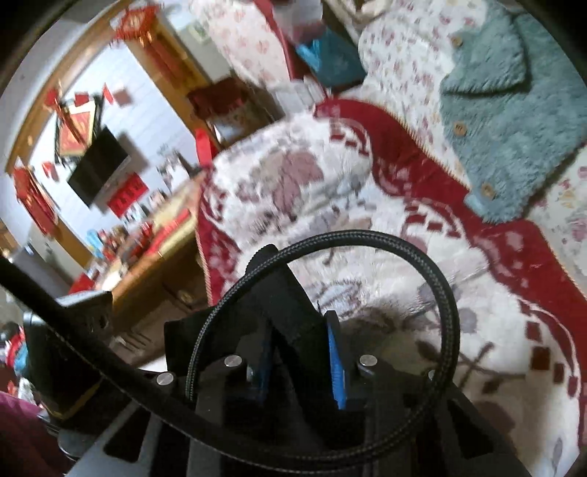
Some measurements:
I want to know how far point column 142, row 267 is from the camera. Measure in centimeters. Maybe 66.3 centimeters.
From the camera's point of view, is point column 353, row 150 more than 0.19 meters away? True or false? True
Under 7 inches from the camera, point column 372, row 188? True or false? False
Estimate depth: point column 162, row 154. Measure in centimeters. The camera is 150.1 centimeters from point column 162, row 154.
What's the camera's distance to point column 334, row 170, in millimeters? About 392 millimeters.
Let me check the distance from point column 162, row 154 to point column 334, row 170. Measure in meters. My estimate is 1.776 meters.
